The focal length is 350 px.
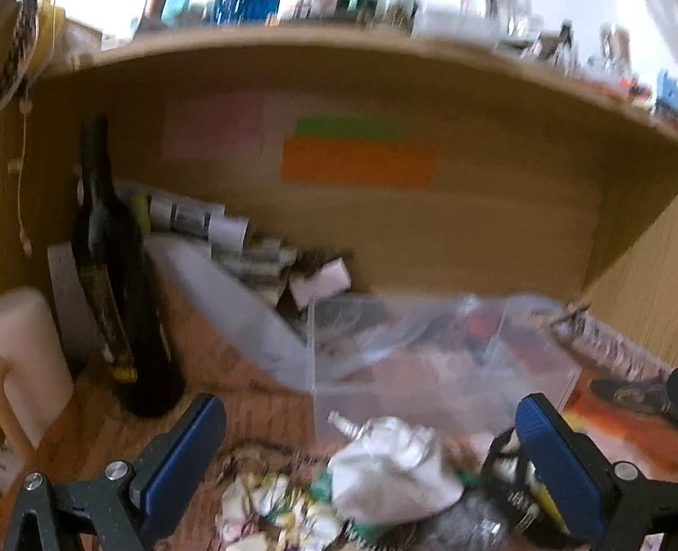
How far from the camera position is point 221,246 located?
1.158 ft

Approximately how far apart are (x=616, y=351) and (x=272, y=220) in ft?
1.843

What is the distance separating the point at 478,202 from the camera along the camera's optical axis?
470mm

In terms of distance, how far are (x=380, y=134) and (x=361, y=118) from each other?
33 mm

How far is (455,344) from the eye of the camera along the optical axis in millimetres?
441

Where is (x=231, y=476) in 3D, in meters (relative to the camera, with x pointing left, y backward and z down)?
(0.089, -0.235, 0.156)

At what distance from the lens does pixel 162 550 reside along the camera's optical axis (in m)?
0.156

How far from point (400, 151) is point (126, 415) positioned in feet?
1.496

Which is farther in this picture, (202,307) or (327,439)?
(202,307)

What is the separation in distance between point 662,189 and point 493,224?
0.276 m

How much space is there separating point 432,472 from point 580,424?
227 millimetres

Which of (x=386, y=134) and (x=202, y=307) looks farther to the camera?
(x=386, y=134)

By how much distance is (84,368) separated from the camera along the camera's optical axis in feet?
0.929

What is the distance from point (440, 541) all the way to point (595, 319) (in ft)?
1.638

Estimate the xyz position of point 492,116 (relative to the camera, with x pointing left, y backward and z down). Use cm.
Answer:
(-20.8, -42.0, -22.8)

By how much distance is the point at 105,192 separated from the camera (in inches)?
9.74

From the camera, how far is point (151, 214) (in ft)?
1.070

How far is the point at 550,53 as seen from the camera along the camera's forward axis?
0.706ft

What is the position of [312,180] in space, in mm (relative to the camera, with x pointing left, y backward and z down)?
(36, -455, -127)

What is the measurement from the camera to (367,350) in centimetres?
41.7

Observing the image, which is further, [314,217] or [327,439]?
[314,217]
